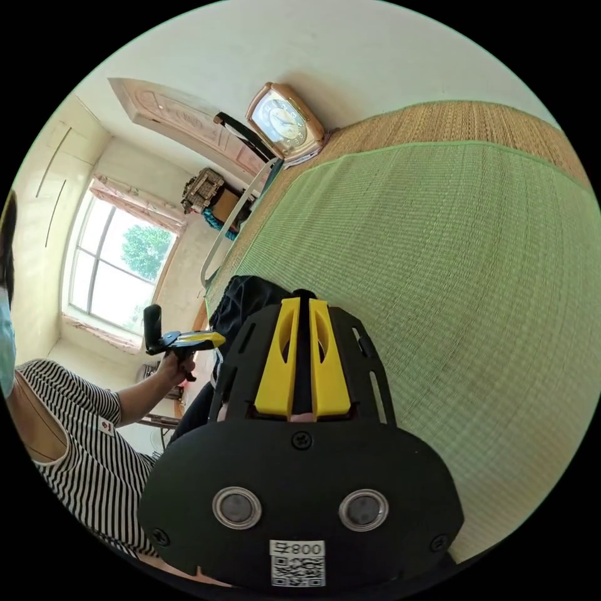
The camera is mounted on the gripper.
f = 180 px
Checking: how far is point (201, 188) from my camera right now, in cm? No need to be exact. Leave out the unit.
143
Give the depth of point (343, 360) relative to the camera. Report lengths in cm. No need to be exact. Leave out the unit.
8
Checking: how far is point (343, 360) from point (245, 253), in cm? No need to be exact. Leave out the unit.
62
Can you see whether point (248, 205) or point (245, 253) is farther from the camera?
point (248, 205)
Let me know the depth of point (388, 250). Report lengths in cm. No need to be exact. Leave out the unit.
21
